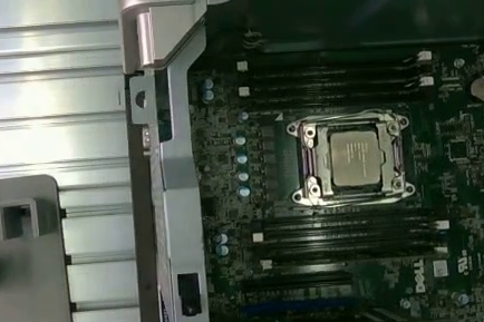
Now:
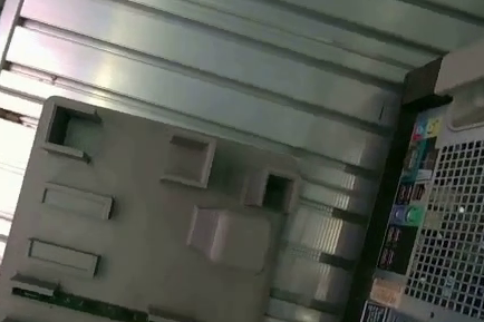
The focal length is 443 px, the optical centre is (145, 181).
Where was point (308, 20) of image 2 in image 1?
[18, 39]
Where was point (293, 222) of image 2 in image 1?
[71, 234]
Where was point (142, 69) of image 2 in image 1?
out of view
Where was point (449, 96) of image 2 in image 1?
[137, 71]
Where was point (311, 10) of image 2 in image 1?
[18, 28]
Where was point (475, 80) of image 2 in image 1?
[125, 56]
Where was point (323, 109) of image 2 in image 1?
[64, 116]
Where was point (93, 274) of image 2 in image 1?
out of view
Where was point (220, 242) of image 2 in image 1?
out of view
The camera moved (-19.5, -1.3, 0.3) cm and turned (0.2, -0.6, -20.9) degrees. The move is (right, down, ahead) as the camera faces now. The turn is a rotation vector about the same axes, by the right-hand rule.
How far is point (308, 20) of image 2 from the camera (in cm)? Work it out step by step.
In image 1: (18, 39)
Lens distortion: small
Corrected for the turn = (18, 39) rotated by (-0.2, 0.6, 20.9) degrees = (82, 6)
Disparity in x = 82 - 308 = -226 px
Pixels from centre = 82 - 145 = -63 px
Depth = (focal length * move right - pixels from centre * move ahead) / disparity = (443 * (-19.5) - (-63) * 0.3) / (-226) = (-8638.5 - (-18.9)) / (-226) = -8619.6 / (-226) = 38.1 cm
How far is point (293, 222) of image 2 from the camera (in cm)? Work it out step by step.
In image 1: (71, 234)
Lens distortion: small
Corrected for the turn = (71, 234) rotated by (-0.2, 0.6, 20.9) degrees = (61, 206)
Disparity in x = 61 - 293 = -232 px
Pixels from centre = 61 - 145 = -84 px
Depth = (focal length * move right - pixels from centre * move ahead) / disparity = (443 * (-19.5) - (-84) * 0.3) / (-232) = (-8638.5 - (-25.2)) / (-232) = -8613.3 / (-232) = 37.1 cm
